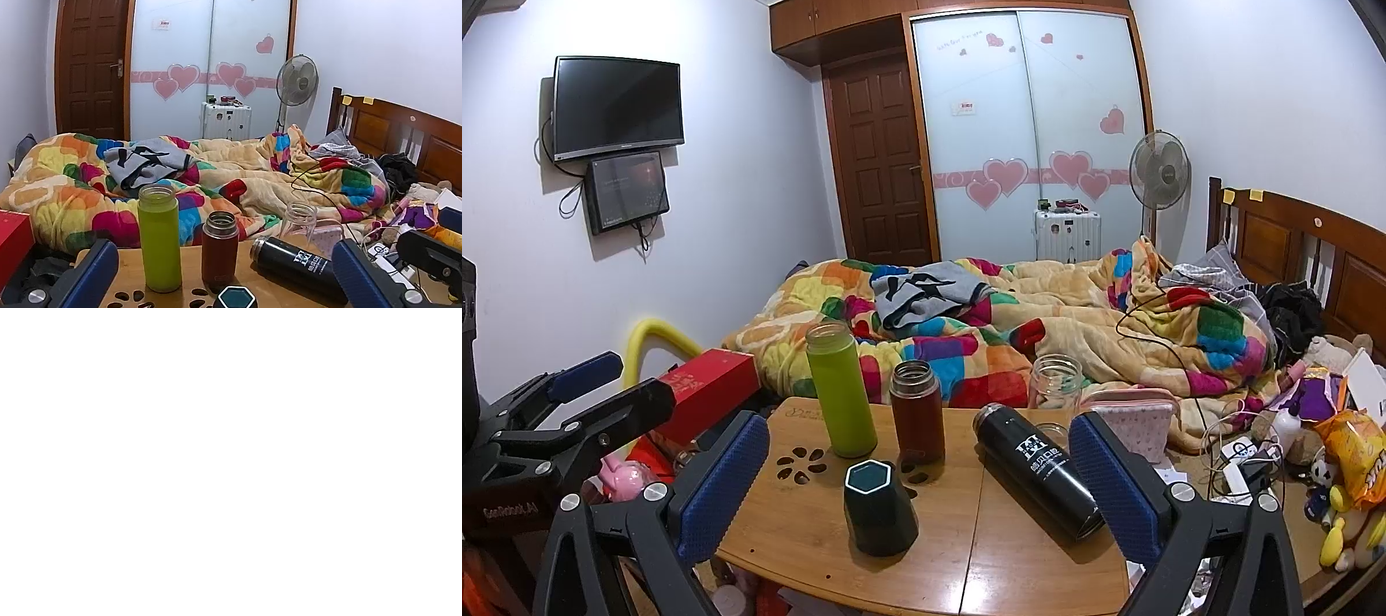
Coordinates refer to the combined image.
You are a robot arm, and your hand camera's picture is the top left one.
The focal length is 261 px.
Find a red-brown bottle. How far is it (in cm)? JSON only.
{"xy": [219, 248], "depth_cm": 40.2}
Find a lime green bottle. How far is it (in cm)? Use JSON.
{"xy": [159, 238], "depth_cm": 36.4}
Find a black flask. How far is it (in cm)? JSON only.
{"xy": [295, 268], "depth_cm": 42.2}
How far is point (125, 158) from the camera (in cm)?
96.8
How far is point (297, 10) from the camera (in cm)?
221.0
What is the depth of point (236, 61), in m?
2.309
